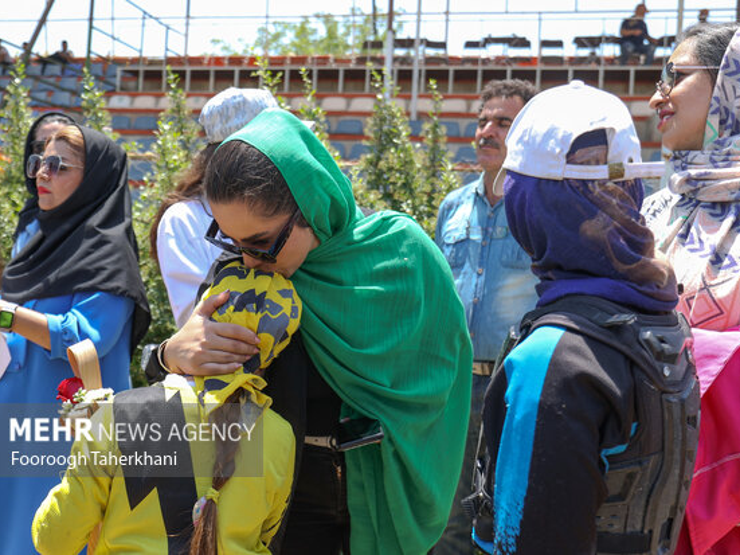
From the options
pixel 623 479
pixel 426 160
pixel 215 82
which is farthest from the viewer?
pixel 215 82

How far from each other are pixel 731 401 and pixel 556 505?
642 millimetres

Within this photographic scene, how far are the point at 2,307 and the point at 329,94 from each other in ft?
40.6

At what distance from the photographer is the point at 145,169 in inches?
475

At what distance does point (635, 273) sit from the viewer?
5.01ft

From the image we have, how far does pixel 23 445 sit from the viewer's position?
3.05 meters

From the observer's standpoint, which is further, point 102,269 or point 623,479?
point 102,269

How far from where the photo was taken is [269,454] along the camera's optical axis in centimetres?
160

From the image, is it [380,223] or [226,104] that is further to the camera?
[226,104]

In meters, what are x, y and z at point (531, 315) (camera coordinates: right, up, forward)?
(0.30, -0.07, 1.56)

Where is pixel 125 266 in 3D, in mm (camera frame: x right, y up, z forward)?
(-906, 40, 3095)

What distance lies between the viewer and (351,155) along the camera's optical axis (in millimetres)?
13068

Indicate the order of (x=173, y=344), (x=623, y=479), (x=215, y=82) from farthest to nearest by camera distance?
(x=215, y=82) → (x=173, y=344) → (x=623, y=479)

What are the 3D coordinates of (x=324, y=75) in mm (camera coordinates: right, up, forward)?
(-881, 3892, 16076)

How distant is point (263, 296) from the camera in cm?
167

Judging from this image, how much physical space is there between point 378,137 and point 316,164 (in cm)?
479

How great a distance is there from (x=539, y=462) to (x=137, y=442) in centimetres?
75

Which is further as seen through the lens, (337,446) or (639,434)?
(337,446)

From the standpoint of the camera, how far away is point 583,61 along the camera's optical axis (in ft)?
47.0

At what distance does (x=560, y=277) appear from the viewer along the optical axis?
156 centimetres

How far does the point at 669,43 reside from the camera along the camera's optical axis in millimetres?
13737

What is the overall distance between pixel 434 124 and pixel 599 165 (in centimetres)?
527

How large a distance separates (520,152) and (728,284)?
0.73 metres
